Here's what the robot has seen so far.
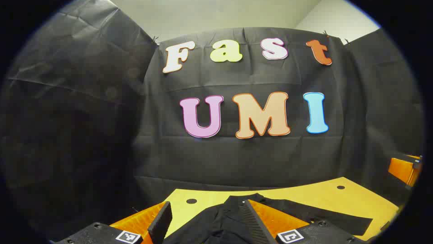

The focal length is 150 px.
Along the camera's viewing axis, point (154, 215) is 9.0 centimeters out.
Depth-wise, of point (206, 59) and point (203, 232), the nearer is point (203, 232).
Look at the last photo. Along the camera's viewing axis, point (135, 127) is 92.5 centimeters out.
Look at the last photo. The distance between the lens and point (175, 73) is 99.2 centimeters.
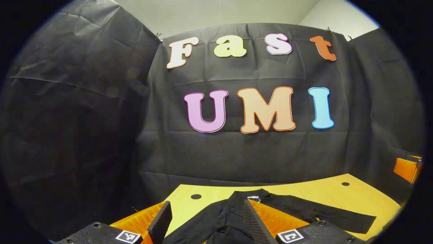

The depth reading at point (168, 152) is 93.2 centimeters.
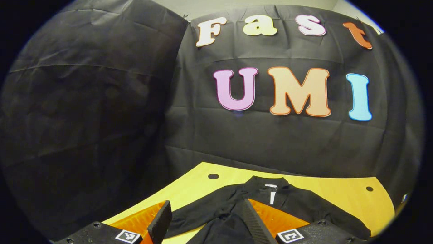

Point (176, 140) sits 102.5 centimeters from the camera.
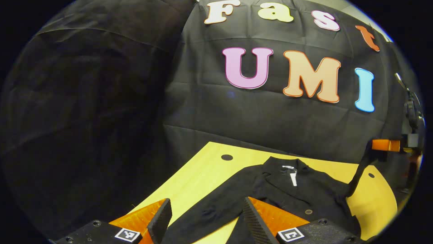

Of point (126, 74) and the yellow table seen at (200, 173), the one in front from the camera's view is the yellow table seen at (200, 173).
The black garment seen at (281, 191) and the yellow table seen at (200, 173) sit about 27.9 centimeters from each other.
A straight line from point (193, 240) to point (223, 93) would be 82.4 centimeters long.
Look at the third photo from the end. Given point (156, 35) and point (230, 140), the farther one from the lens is point (156, 35).
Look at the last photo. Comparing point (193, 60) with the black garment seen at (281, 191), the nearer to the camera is the black garment seen at (281, 191).
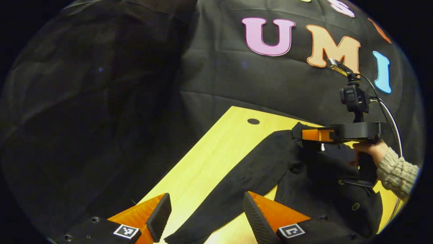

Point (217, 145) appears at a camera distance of 40.3 centimeters.
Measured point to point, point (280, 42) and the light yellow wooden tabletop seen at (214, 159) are 77.7 centimeters apart.
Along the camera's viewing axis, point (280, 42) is 63.3 centimeters out.
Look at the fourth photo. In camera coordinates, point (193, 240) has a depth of 19.1 centimeters.
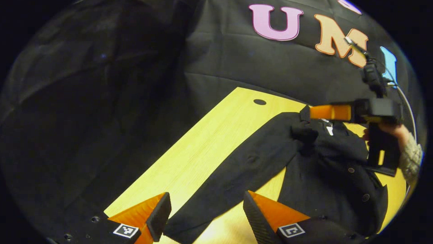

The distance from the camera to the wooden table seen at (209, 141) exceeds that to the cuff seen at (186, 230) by 17.6 centimeters.
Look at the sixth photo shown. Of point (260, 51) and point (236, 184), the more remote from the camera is point (260, 51).
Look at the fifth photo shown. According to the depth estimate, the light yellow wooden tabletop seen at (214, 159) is 34.8 centimeters from the camera.
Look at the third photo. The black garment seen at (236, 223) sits 28.7 centimeters from the camera.
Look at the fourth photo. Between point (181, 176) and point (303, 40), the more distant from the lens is point (303, 40).
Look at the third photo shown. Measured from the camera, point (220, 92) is 90.6 centimeters away.
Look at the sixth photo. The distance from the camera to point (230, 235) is 14.0 centimeters.
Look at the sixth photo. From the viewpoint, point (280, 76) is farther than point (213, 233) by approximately 57.6 centimeters.
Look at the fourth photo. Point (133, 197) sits 62.4 centimeters from the camera.
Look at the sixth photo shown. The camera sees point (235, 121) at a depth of 39.6 centimeters.
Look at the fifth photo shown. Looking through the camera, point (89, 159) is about 30.0 centimeters away.
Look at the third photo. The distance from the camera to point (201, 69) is 95.5 centimeters.
